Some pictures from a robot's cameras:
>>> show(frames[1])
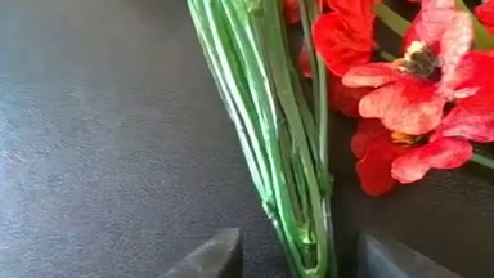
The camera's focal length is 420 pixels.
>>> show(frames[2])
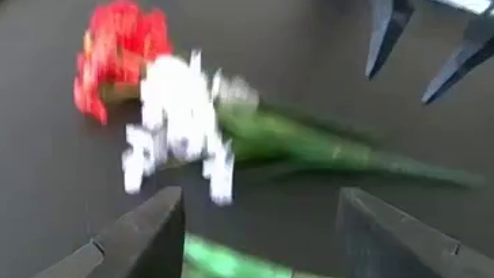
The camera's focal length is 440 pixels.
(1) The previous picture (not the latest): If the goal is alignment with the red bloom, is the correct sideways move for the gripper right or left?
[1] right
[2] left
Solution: [1]
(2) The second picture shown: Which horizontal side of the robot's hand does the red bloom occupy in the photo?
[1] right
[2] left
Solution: [2]
